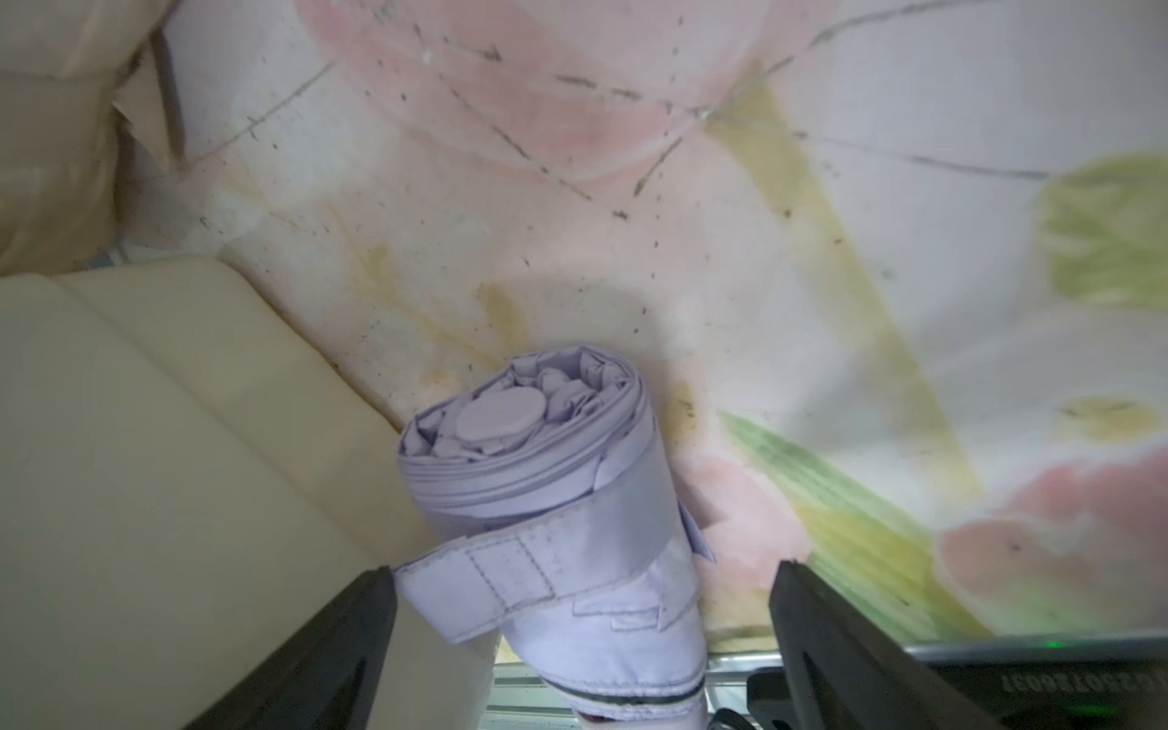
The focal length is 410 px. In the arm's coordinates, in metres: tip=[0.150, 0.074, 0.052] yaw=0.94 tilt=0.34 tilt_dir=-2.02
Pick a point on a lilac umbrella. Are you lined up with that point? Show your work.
Lilac umbrella: pixel (555, 505)
Going straight down, the gripper lands at: (588, 568)
Gap right in the image ≈ -0.009 m
Gap up in the image ≈ 0.017 m
Image right, in the arm's axes = (cos(yaw), sin(yaw)) = (cos(0.94), sin(0.94)) = (0.590, 0.808)
Image up, in the arm's axes = (-sin(yaw), cos(yaw)) = (-0.808, 0.590)
Move = gap right · image right + gap up · image up = -0.009 · (0.590, 0.808) + 0.017 · (-0.808, 0.590) = (-0.019, 0.003) m
New position = tip + move = (0.150, 0.074) + (-0.019, 0.003) = (0.131, 0.077) m
Length of the move = √((-0.019)² + 0.003²) = 0.019 m
Lined up (within 0.02 m)? 0.019 < 0.02, so yes
